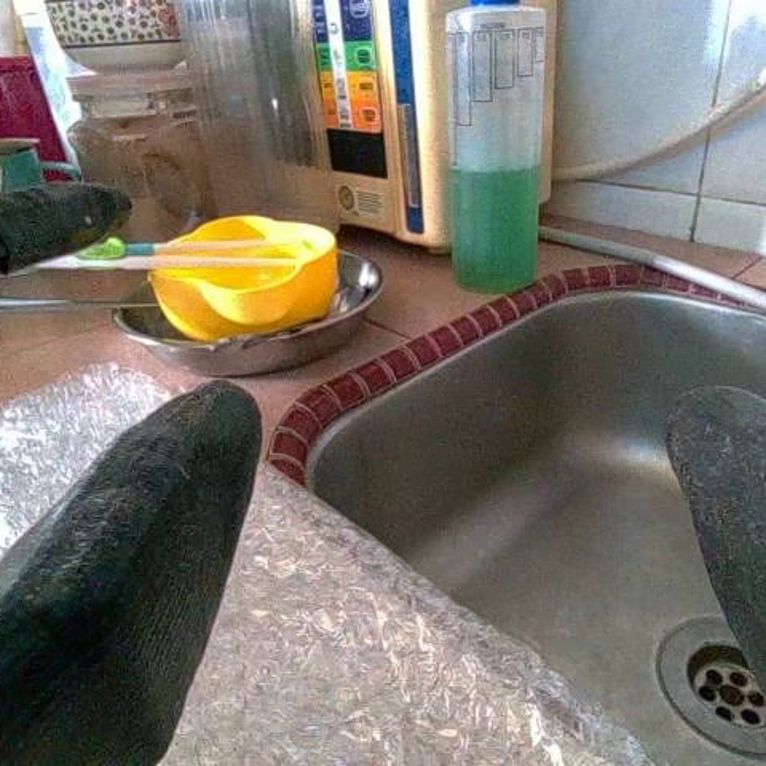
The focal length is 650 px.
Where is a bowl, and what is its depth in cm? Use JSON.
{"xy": [112, 35], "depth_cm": 46.1}
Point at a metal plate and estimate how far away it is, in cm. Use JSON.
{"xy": [248, 355], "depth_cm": 34.4}
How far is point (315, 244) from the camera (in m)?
0.401
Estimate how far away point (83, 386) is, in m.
0.329
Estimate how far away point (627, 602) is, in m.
0.413
